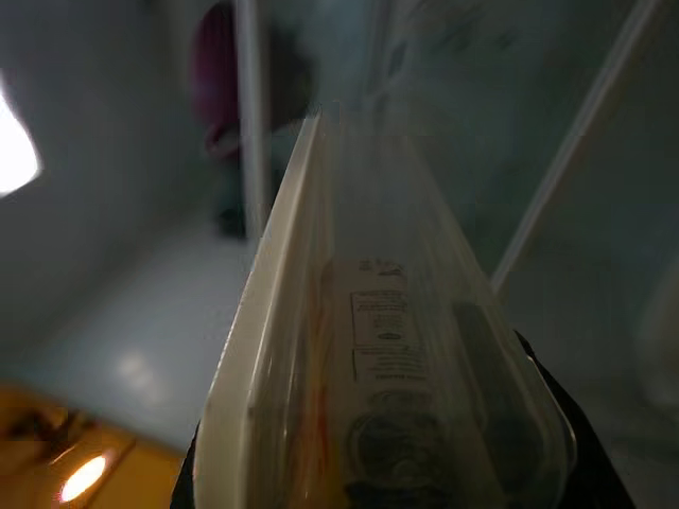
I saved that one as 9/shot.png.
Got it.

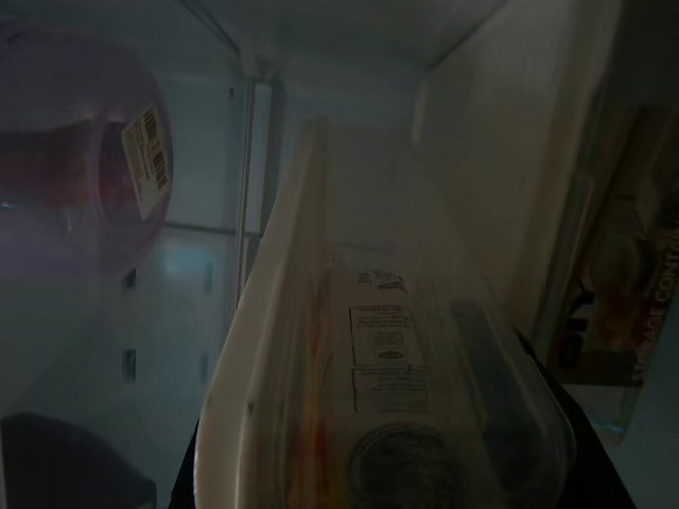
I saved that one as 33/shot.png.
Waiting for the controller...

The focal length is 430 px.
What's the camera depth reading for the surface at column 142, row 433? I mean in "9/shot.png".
0.333m
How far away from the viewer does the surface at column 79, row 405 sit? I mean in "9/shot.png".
0.346m
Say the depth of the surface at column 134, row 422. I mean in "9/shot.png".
0.335m
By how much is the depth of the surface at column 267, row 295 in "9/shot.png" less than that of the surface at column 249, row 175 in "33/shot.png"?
0.278m
